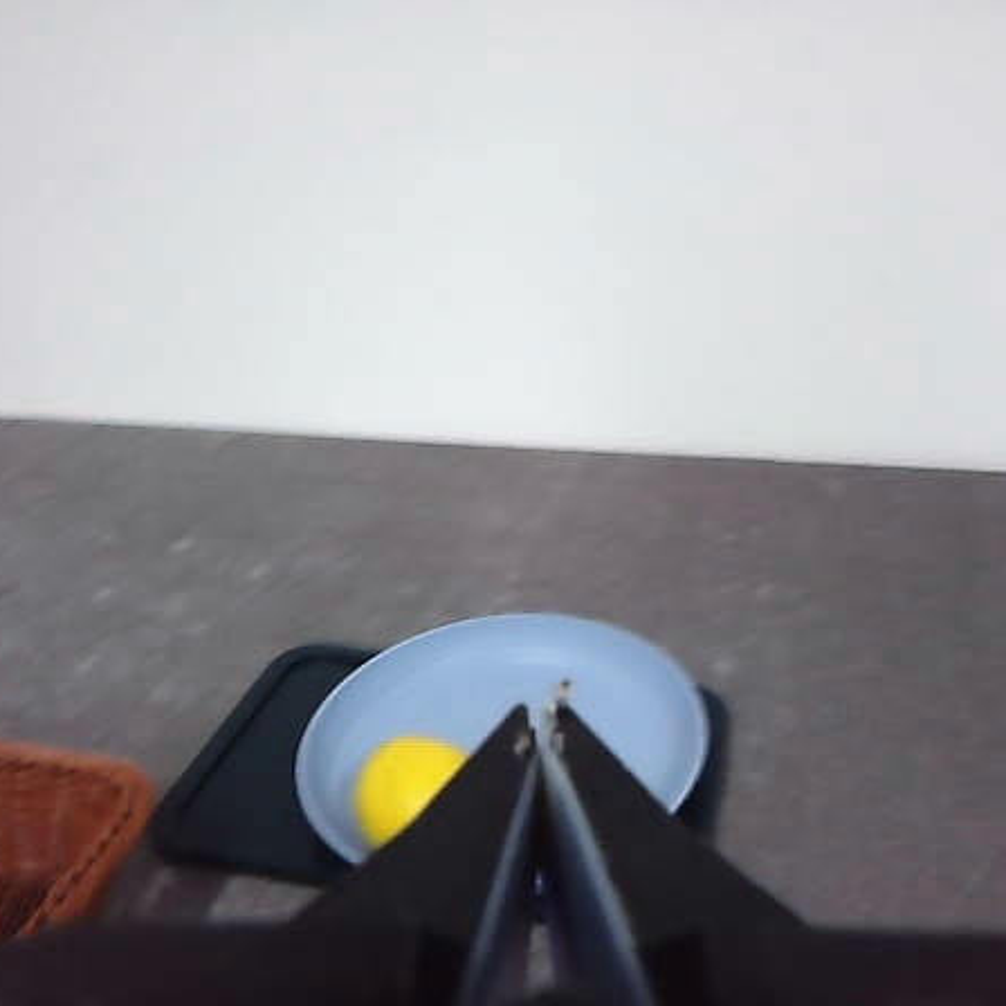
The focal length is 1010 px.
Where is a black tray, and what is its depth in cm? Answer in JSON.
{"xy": [232, 814], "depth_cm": 49.7}
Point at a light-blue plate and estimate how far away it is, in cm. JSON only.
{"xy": [445, 683], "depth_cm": 55.3}
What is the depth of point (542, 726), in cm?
12.4
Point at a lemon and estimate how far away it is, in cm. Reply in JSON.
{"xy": [400, 775], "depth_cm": 43.5}
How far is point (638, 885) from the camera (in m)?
0.085
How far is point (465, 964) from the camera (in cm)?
7.6
